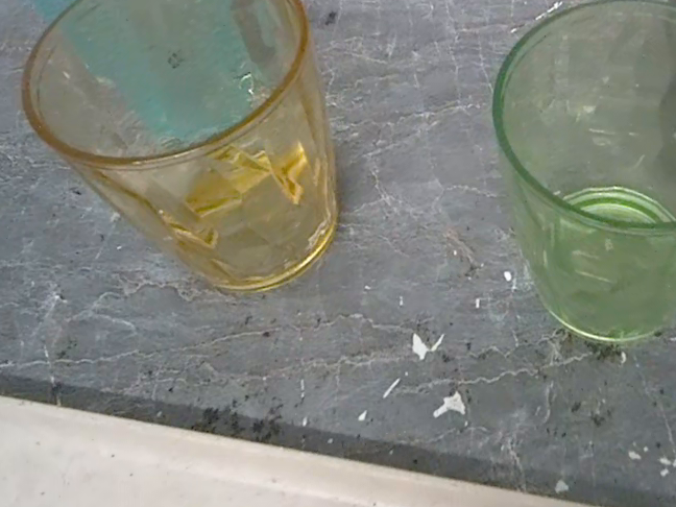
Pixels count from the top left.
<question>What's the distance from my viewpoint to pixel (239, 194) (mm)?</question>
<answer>232 millimeters</answer>
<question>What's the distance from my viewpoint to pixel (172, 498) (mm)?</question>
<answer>257 millimeters</answer>
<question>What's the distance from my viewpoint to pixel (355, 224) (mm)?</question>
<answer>297 millimeters</answer>
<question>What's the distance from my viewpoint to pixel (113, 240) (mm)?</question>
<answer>322 millimeters</answer>
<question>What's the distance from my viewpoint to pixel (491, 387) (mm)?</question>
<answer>249 millimeters</answer>
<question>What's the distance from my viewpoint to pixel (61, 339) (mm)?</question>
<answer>302 millimeters</answer>
